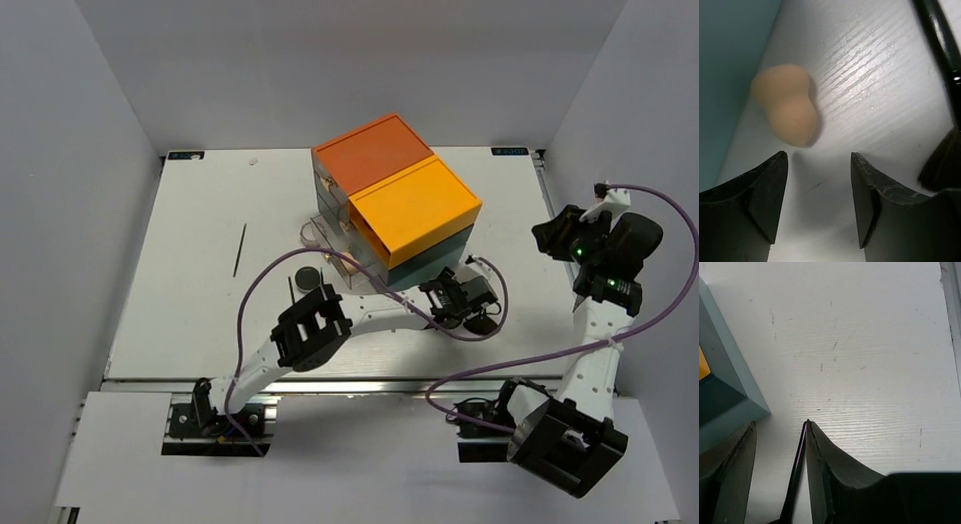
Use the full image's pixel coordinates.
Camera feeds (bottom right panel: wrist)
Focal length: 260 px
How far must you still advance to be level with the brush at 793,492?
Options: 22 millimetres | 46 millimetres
46 millimetres
